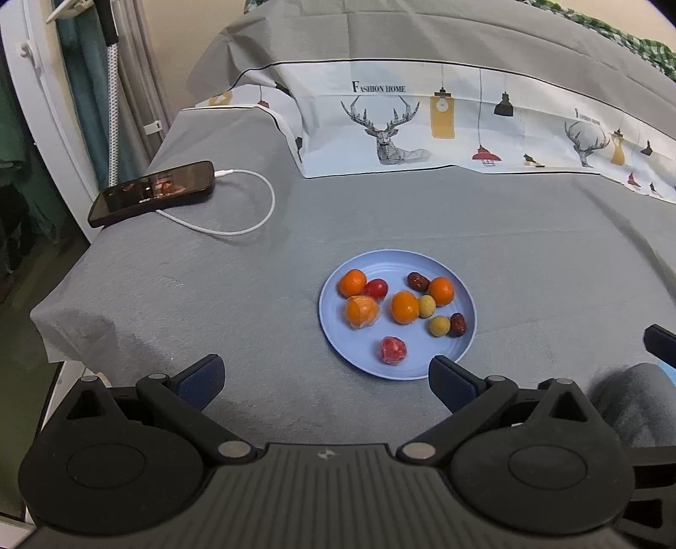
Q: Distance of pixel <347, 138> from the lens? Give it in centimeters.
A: Approximately 66.5 centimeters.
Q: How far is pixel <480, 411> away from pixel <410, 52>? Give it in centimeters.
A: Approximately 75.8 centimeters.
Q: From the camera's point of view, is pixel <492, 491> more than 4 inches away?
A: No.
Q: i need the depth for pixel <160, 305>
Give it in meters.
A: Approximately 0.246 meters.
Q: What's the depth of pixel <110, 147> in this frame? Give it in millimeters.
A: Approximately 548 millimeters.
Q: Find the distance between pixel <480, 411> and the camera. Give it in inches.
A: Approximately 2.9 inches.
